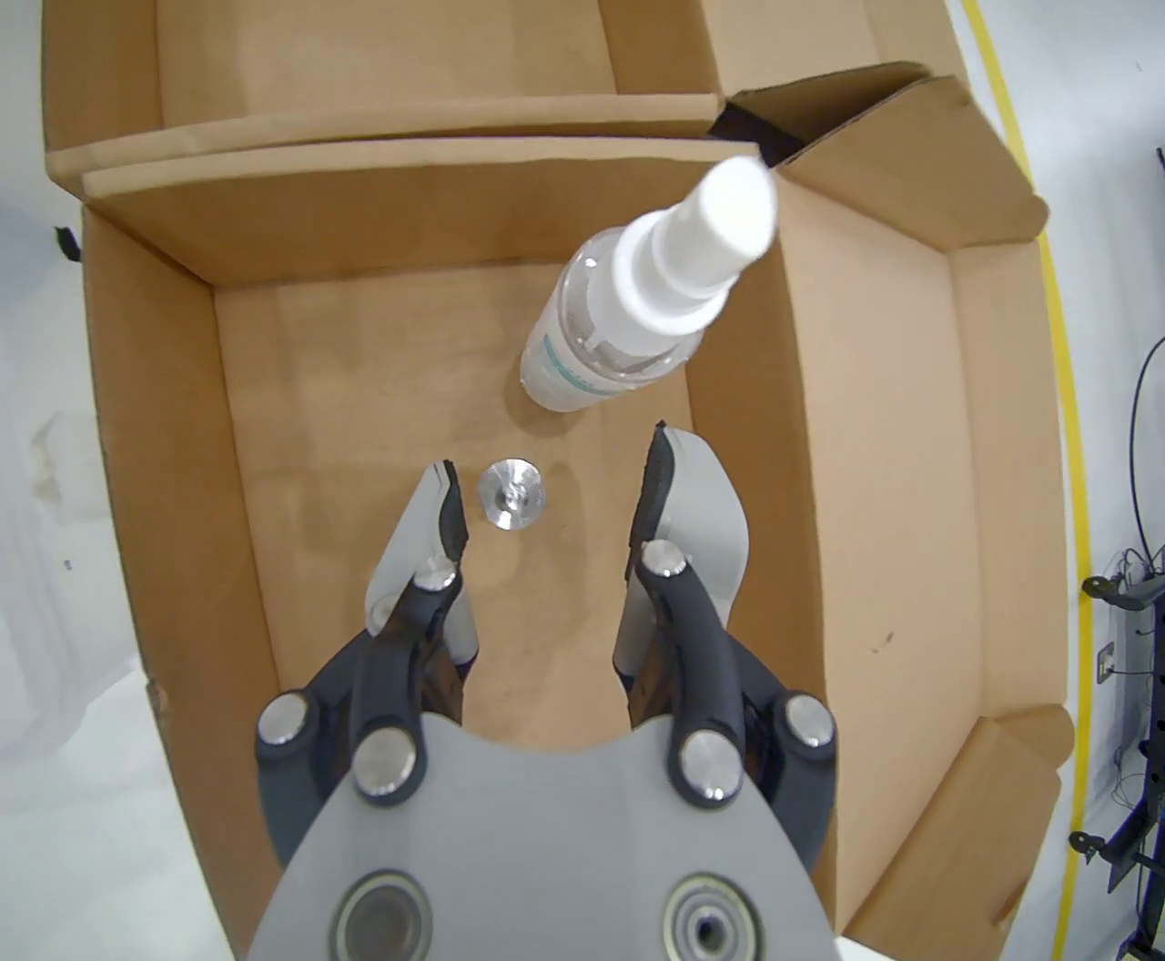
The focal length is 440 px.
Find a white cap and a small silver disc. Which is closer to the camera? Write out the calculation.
White cap: at (628, 318), depth ≈ 9.2 cm
Small silver disc: at (511, 494), depth ≈ 19.9 cm
Compare the depths: 9.2 < 19.9
Closer to the camera: white cap
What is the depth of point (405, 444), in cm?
19.0
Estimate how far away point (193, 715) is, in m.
0.13
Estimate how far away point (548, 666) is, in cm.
20.5
